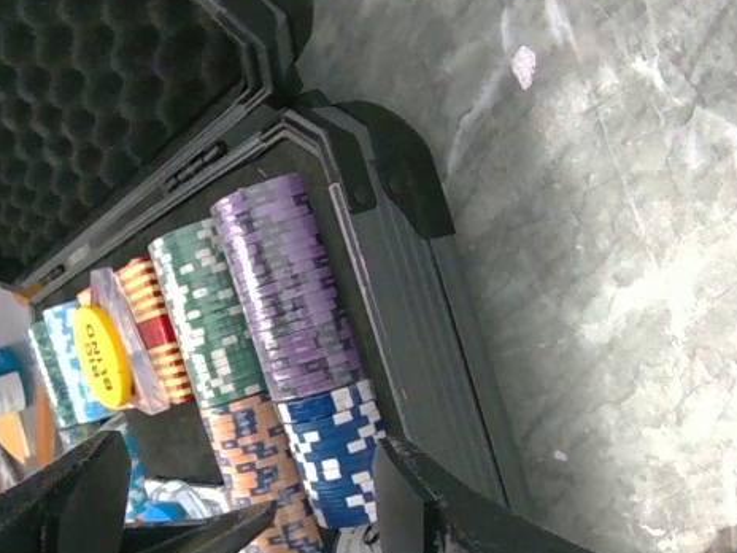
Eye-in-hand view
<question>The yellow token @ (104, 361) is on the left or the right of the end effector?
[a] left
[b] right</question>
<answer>a</answer>
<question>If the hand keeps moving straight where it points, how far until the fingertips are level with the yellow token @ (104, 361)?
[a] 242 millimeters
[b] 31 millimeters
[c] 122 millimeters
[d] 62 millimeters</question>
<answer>c</answer>
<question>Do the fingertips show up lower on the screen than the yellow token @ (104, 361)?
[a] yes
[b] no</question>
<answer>a</answer>
